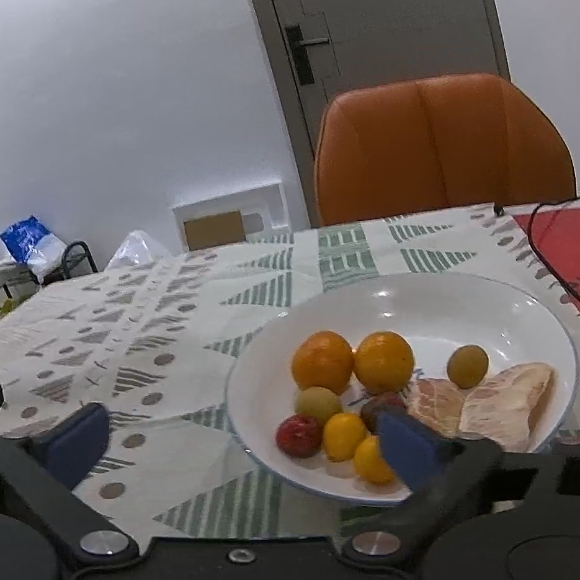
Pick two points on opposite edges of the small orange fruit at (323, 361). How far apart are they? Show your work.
Real size: about 3.9 cm
Edges: (292, 357), (352, 365)
Apparent size = sqrt((352 - 292)^2 + (365 - 357)^2) = 61 px
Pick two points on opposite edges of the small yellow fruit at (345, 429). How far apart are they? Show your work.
Real size: about 2.8 cm
Edges: (328, 458), (355, 414)
Apparent size = sqrt((355 - 328)^2 + (458 - 414)^2) = 52 px
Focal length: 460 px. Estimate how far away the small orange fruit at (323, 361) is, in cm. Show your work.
Distance from the camera = focal length * real size / apparent size = 460 * 3.9 / 61 = 29.4 cm
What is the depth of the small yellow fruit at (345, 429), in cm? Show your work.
Distance from the camera = focal length * real size / apparent size = 460 * 2.8 / 52 = 24.8 cm
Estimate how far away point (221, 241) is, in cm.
187.2
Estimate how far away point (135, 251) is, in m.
1.80
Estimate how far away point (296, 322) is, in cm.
33.1
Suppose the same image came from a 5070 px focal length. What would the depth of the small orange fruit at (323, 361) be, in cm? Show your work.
Distance from the camera = focal length * real size / apparent size = 5070 * 3.9 / 61 = 324.1 cm
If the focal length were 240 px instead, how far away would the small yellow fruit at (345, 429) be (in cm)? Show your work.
Distance from the camera = focal length * real size / apparent size = 240 * 2.8 / 52 = 12.9 cm
